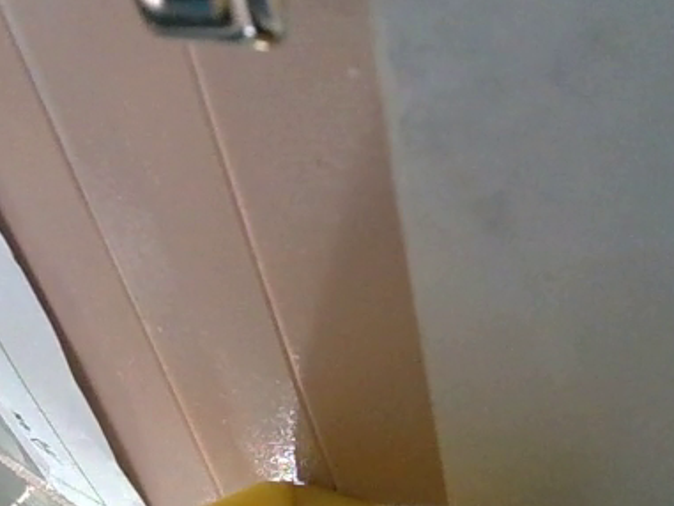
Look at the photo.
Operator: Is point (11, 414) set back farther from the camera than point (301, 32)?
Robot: Yes.
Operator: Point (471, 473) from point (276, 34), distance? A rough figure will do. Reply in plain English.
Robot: The straight-line distance between point (471, 473) and point (276, 34) is 5 centimetres.
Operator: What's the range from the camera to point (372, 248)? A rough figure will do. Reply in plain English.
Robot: The distance from the camera to point (372, 248) is 6 centimetres.
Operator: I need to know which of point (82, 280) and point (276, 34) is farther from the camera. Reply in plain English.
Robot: In terms of distance to the camera, between point (82, 280) and point (276, 34) the larger belongs to point (82, 280).
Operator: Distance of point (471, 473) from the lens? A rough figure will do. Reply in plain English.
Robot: The distance between the lens and point (471, 473) is 7 centimetres.
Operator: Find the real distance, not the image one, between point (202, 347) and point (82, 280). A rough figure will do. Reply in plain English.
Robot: Measured in 3D, the distance from point (202, 347) to point (82, 280) is 2 centimetres.
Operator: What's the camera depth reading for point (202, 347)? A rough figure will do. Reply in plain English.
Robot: Point (202, 347) is at a depth of 8 centimetres.
